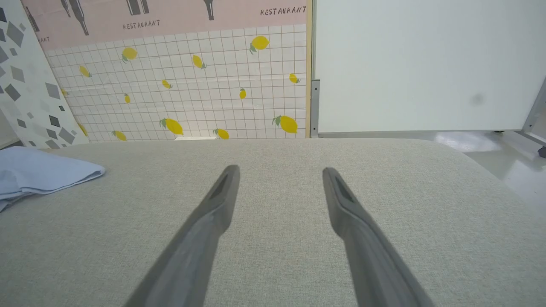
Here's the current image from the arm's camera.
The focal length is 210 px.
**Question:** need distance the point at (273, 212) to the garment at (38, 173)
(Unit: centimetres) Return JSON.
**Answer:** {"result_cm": 44.3}

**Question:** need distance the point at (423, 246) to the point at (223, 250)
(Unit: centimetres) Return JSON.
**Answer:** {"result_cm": 23.2}

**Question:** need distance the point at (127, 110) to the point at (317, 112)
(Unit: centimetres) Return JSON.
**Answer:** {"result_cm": 98.1}

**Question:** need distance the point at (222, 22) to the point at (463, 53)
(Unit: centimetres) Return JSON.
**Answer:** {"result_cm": 107.2}

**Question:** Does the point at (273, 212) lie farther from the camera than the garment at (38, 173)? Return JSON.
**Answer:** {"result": false}

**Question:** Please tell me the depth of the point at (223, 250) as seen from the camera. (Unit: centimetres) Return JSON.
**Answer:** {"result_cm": 24.7}

